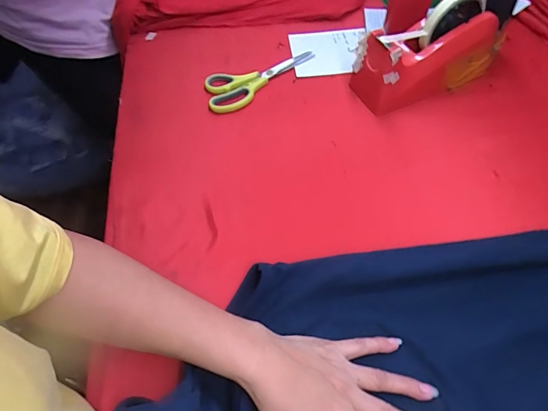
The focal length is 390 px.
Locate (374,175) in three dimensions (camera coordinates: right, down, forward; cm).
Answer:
(12.3, -3.7, 47.7)

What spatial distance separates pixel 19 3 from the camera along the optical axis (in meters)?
0.610

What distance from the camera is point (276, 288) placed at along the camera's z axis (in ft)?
1.253

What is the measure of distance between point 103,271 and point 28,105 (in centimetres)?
108.0

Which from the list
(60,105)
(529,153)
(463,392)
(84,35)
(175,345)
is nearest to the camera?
(175,345)

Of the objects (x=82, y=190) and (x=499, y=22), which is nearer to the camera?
(x=499, y=22)

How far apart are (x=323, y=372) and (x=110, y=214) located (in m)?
0.303

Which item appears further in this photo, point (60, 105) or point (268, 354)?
point (60, 105)

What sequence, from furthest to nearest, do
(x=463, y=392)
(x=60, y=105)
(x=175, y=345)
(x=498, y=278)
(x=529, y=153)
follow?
(x=60, y=105), (x=529, y=153), (x=498, y=278), (x=463, y=392), (x=175, y=345)

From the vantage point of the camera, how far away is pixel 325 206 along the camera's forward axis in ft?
1.487

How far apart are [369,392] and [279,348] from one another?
0.294 feet

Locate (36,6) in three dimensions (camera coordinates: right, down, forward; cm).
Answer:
(-38.3, -32.1, 61.8)

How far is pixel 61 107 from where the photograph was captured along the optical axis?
1147 mm

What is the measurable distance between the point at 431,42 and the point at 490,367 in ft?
1.279

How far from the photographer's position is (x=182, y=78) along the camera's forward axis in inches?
22.85

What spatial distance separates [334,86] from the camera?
1.888 feet

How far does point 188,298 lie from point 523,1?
2.285 ft

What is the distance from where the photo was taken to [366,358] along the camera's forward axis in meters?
0.359

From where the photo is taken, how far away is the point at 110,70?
2.334 ft

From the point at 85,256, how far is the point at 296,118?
32.9cm

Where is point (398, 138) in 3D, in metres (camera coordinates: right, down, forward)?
(0.161, -0.087, 0.509)

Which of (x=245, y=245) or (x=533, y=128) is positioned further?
(x=533, y=128)

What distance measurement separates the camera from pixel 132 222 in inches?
17.83
